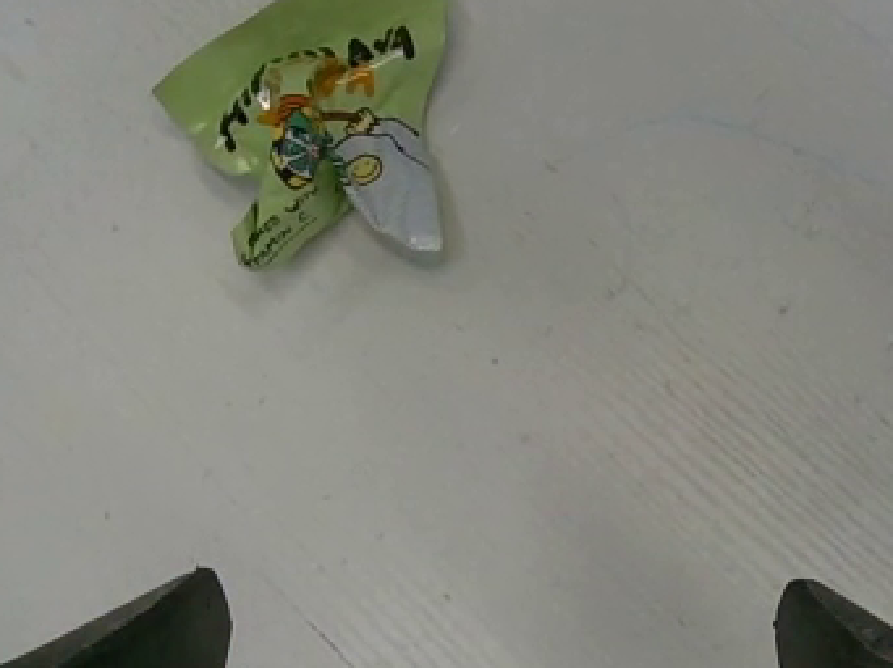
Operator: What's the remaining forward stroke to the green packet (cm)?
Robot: 16.7
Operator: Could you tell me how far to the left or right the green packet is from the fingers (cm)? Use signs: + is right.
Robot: -5.7
